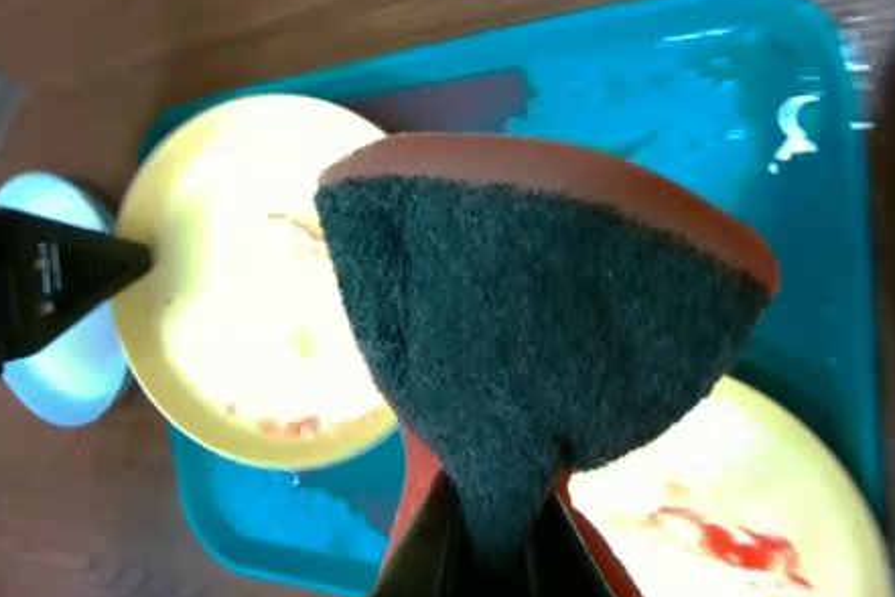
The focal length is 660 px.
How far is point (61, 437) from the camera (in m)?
0.528
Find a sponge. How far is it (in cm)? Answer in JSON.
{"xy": [561, 289], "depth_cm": 7.5}
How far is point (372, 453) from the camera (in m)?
0.387
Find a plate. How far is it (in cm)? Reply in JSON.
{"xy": [248, 368], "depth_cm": 35.9}
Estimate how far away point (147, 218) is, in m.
0.353
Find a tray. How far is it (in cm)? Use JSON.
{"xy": [691, 82], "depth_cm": 28.5}
